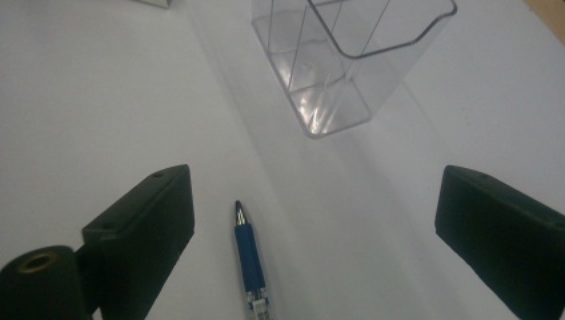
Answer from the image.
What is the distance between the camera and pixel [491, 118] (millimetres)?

about 250 millimetres

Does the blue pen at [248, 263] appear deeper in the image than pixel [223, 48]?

no

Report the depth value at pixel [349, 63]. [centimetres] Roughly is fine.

about 14 centimetres

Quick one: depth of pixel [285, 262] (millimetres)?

about 179 millimetres

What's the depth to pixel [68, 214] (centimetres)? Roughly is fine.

about 17 centimetres

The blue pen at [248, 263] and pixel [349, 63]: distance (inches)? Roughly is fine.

about 5 inches

